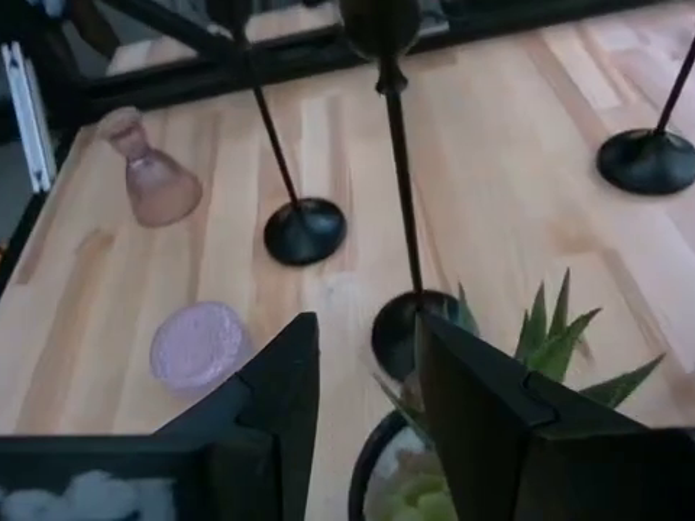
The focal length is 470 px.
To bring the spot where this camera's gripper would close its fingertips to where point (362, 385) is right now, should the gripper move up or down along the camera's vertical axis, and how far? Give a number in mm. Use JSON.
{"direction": "down", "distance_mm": 61}

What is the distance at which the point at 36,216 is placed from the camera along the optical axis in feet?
1.509

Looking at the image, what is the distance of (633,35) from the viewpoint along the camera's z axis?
1.547 ft

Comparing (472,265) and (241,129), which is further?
(241,129)

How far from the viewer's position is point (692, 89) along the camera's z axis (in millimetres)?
412

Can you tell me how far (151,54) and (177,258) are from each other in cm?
37.9

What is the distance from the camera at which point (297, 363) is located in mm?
78

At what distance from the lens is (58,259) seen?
41.6 cm

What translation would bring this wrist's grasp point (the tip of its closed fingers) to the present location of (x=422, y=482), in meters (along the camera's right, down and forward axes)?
(0.023, 0.073, 0.084)

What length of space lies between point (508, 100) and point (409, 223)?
290 millimetres

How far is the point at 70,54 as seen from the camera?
0.520 metres

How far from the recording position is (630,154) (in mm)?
358

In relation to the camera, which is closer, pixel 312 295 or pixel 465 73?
pixel 312 295

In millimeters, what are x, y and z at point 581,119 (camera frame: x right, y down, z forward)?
(202, -122, 412)

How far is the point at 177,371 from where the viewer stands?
28.1 centimetres

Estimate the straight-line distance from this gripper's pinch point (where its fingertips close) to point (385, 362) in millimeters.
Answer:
197

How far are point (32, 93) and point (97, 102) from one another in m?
0.072

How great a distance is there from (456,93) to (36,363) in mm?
437

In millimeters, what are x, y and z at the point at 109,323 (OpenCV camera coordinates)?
(-187, 49, 362)

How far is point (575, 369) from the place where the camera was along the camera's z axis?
28.4 centimetres

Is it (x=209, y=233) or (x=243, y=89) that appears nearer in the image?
(x=209, y=233)

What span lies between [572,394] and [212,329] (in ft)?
0.831

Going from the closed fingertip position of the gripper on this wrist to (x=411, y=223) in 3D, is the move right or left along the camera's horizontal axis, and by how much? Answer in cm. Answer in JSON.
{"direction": "right", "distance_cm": 2.2}

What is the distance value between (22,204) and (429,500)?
1.624 feet

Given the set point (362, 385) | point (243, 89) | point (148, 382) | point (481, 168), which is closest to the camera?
point (362, 385)

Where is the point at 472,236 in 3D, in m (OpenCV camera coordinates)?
(0.093, -0.018, 0.356)

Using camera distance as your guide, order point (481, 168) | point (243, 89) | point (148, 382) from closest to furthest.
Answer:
point (148, 382), point (481, 168), point (243, 89)
